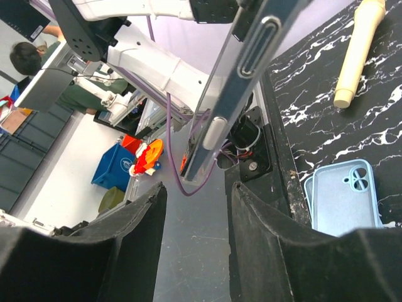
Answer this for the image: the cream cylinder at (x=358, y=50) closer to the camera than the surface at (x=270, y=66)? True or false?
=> True
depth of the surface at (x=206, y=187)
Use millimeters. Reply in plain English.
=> In this image, the depth of the surface at (x=206, y=187) is roughly 572 mm.
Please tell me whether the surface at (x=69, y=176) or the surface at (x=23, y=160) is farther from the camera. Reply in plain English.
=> In terms of distance to the camera, between the surface at (x=69, y=176) and the surface at (x=23, y=160) the larger belongs to the surface at (x=69, y=176).
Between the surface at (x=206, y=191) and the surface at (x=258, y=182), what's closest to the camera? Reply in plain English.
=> Depth-wise, of the surface at (x=206, y=191) and the surface at (x=258, y=182), the nearer is the surface at (x=258, y=182).
